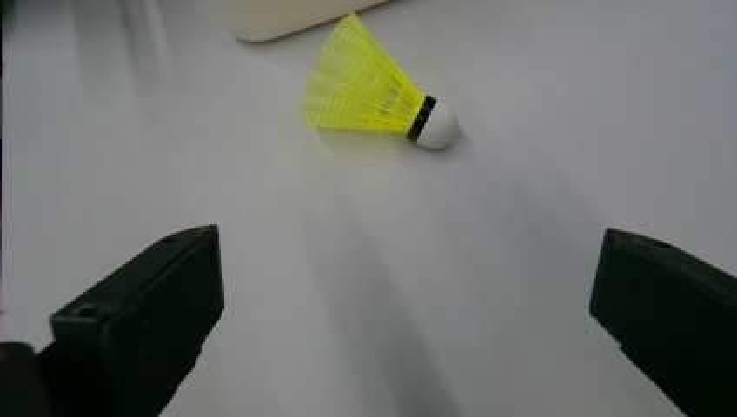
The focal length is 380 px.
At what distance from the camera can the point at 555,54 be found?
0.252 meters

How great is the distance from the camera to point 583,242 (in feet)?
0.620

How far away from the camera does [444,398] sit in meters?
0.161

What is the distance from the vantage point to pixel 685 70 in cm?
23.8

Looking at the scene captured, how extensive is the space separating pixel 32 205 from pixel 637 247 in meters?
0.295

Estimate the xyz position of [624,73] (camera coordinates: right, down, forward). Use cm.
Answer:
(16.4, -8.6, 24.0)

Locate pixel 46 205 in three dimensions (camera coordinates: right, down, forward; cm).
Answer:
(-19.2, -0.1, 22.3)

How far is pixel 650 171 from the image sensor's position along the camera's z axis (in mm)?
206

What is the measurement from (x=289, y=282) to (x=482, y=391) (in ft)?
0.334

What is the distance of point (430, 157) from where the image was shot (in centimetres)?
21.9

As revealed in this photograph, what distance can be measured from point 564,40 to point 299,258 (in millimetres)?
229

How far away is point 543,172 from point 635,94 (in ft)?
0.285

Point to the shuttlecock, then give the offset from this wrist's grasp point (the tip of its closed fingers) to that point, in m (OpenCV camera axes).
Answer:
[374, 89], offset (-0.005, -0.069, 0.086)

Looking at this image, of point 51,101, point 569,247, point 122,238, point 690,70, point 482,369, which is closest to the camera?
point 482,369

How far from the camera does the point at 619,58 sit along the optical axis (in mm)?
246

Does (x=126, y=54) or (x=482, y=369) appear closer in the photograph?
(x=482, y=369)

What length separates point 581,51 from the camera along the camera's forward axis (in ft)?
0.825

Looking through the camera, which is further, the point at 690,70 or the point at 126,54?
the point at 126,54
